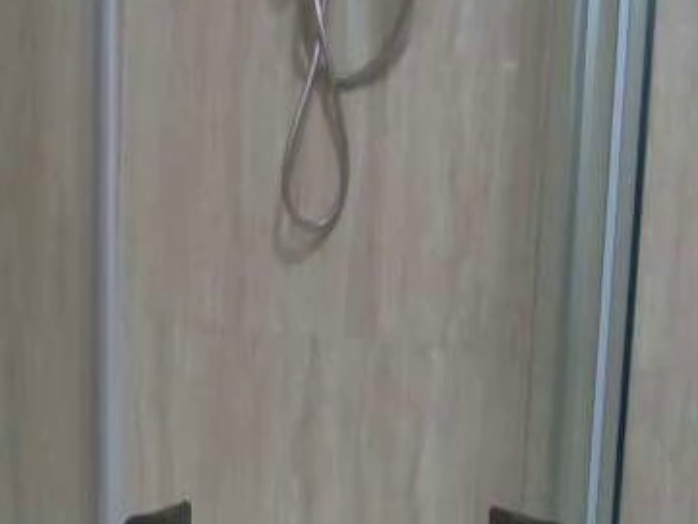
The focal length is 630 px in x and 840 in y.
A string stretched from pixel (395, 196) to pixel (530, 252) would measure 9.6 inches.
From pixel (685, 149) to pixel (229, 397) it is 33.5 inches.
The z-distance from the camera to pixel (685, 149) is 42.4 inches.
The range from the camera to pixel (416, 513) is 44.3 inches.
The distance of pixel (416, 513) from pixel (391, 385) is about 7.0 inches.
